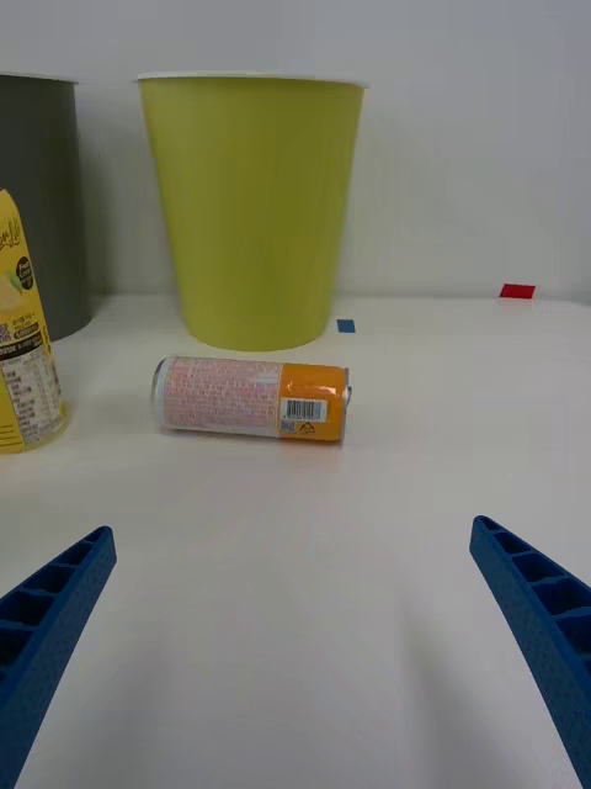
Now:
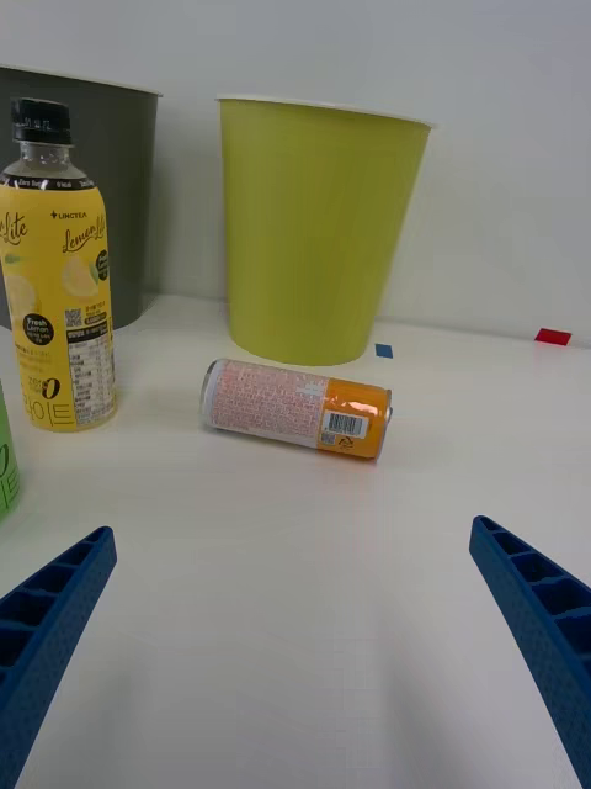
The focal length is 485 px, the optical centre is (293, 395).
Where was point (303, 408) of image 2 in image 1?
[258, 398]
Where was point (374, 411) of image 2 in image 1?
[333, 392]
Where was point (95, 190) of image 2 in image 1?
[3, 193]
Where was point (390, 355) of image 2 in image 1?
[353, 330]
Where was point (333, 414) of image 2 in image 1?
[290, 401]
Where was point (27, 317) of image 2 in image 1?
out of view
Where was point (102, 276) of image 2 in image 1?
[27, 285]
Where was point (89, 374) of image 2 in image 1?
[29, 390]
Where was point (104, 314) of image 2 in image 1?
[35, 326]
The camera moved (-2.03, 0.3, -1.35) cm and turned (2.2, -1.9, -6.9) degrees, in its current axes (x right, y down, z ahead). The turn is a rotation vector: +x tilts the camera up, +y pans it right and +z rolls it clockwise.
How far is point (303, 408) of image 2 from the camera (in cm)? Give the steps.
Match in image 1: (258, 398)
Lens distortion: small
Without the rotation = (258, 398) rotated by (-2.2, 1.9, 6.9) degrees = (273, 413)
Parallax in x = 273 - 303 = -30 px
Pixels from centre = 273 - 293 = -20 px
Depth = (focal length × move right - pixels from centre × move ahead) / parallax = (485 × (-2.03) - (-20) × (-1.35)) / (-30) = (-984.55 - 27) / (-30) = -1011.55 / (-30) = 33.7 cm
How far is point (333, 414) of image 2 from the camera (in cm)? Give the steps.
Match in image 1: (290, 401)
Lens distortion: small
Without the rotation = (290, 401) rotated by (-2.2, 1.9, 6.9) degrees = (304, 420)
Parallax in x = 304 - 333 = -29 px
Pixels from centre = 304 - 293 = 11 px
Depth = (focal length × move right - pixels from centre × move ahead) / parallax = (485 × (-2.03) - 11 × (-1.35)) / (-29) = (-984.55 - (-14.85)) / (-29) = -969.7 / (-29) = 33.4 cm
